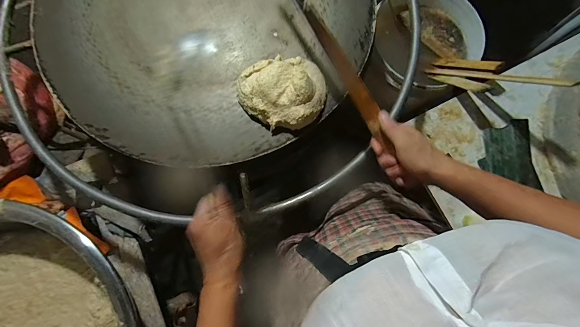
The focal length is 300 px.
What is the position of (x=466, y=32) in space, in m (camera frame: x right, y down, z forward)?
(0.463, -0.346, 0.795)

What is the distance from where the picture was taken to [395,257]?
24.1cm

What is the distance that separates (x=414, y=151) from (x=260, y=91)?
249 millimetres

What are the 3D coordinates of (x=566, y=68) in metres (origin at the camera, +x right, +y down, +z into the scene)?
(0.670, -0.231, 0.740)

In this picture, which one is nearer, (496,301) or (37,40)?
(496,301)

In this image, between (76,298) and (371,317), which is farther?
(76,298)

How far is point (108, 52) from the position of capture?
531 mm

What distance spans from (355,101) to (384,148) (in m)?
0.083

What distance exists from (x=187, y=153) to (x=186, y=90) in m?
0.115

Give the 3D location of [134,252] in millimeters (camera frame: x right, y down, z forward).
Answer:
(-358, 204, 677)

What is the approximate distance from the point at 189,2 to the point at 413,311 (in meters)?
0.607

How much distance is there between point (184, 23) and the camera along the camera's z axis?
549 millimetres

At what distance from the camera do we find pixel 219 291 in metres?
0.355

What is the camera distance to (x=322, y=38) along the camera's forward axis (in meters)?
0.459

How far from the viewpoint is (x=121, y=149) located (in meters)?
0.497

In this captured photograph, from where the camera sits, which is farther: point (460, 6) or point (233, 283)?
point (460, 6)

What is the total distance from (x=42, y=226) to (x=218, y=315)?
0.405 metres

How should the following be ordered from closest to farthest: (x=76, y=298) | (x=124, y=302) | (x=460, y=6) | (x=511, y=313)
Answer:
(x=511, y=313) < (x=124, y=302) < (x=76, y=298) < (x=460, y=6)

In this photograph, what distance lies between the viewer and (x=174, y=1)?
0.559 m

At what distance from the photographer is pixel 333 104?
0.529 metres

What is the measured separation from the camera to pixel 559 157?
68.9cm

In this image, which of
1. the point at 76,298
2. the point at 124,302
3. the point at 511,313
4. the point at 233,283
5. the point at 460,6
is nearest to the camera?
the point at 511,313

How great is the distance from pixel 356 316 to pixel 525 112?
2.496 ft
